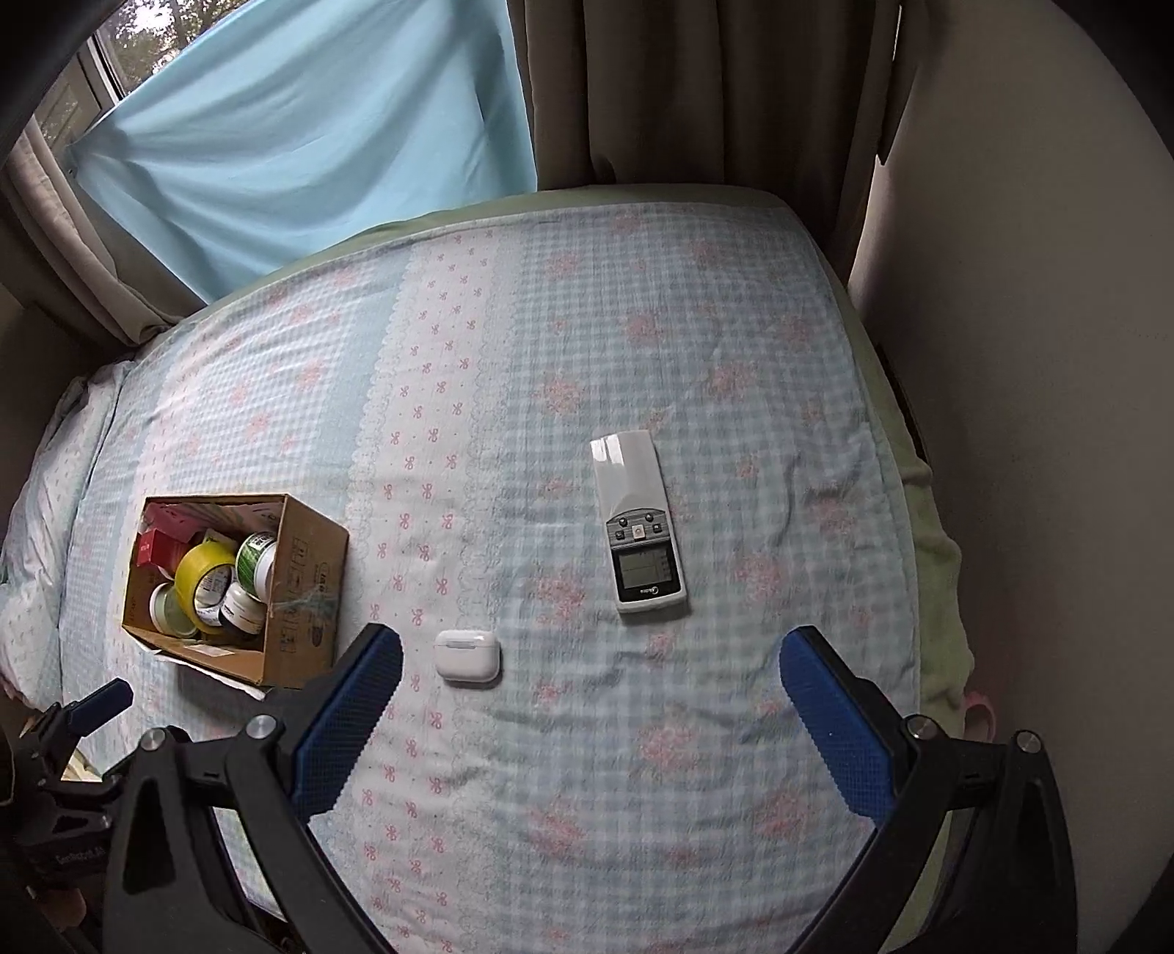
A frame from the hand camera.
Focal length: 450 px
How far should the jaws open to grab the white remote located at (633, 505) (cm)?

~5.4 cm.

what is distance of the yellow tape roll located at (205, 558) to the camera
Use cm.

~34.0 cm.

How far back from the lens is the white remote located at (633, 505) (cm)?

~37.5 cm.

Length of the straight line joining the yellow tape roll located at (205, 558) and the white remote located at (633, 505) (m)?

~0.439 m.

